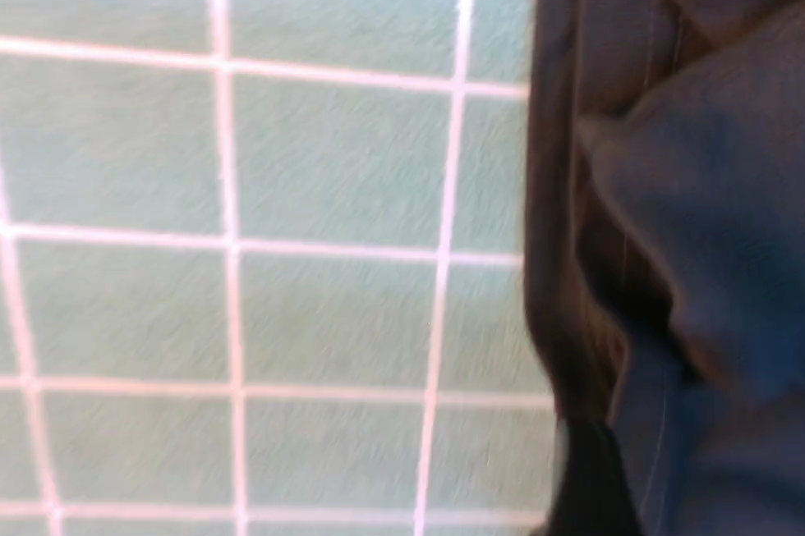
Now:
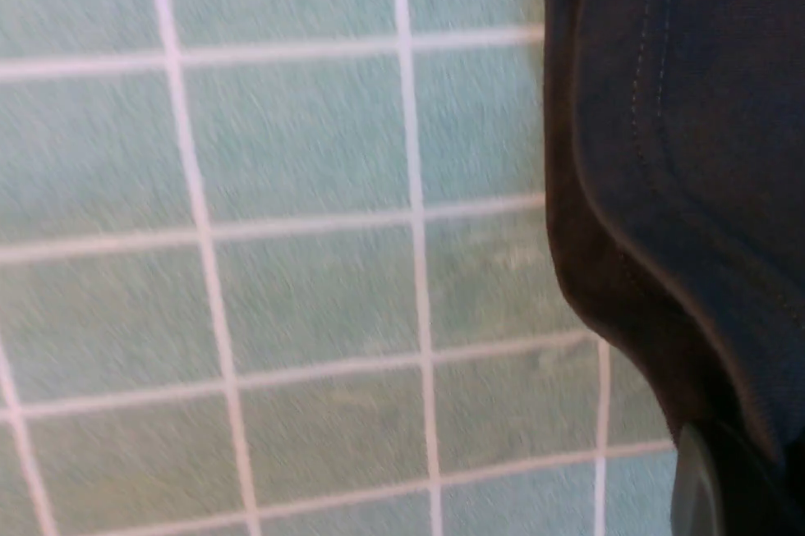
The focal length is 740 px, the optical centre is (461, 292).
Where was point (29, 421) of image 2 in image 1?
out of view
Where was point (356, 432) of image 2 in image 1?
out of view
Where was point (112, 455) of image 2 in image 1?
out of view
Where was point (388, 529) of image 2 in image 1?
out of view
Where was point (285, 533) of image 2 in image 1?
out of view
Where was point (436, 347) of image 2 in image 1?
out of view
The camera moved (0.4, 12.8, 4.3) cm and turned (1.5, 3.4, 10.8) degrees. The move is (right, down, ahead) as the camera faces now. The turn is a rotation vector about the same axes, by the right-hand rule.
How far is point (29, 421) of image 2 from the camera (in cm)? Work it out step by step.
Match in image 1: out of view, so can't triangulate
Depth ≈ 17.2 cm
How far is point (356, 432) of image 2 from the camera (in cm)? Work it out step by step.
Match in image 1: out of view, so can't triangulate
Depth ≈ 19.3 cm
